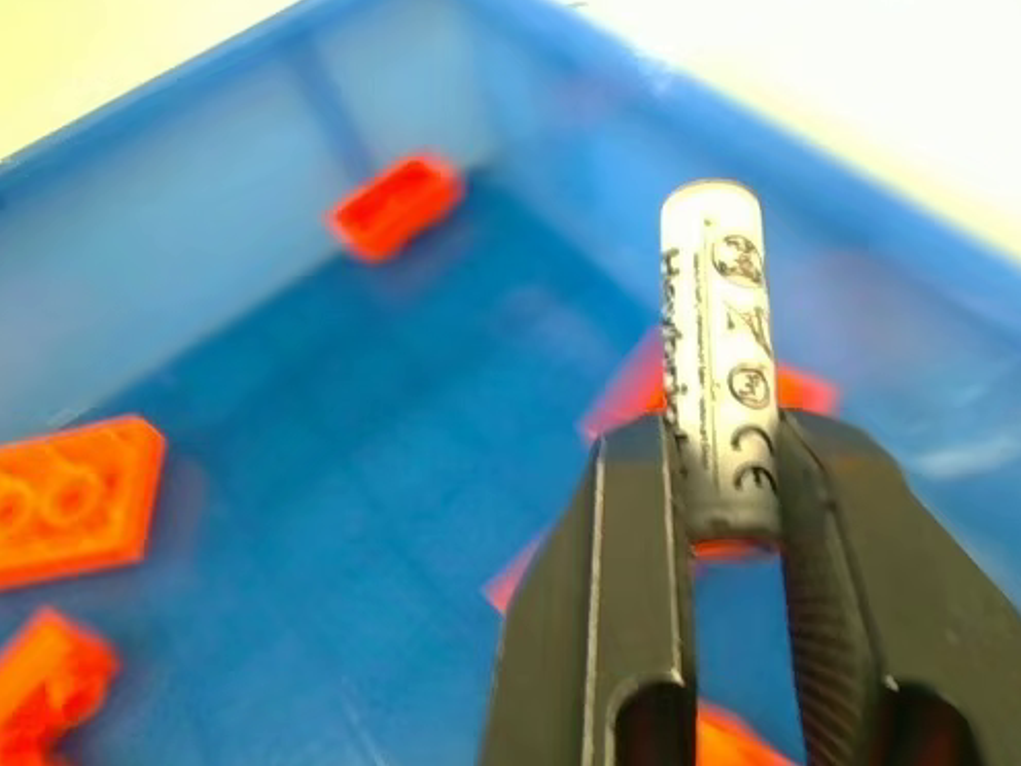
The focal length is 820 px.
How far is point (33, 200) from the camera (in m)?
0.180
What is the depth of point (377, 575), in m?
0.172
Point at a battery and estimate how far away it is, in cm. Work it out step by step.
Location: (717, 363)
Edges: (664, 365), (775, 359)
Span in the image = sqrt((775 - 664)^2 + (365 - 359)^2) = 111 px
Real span: about 1.4 cm
Distance = focal length * real span / span in the image = 820 * 1.4 / 111 = 10.3 cm
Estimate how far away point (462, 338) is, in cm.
20.7
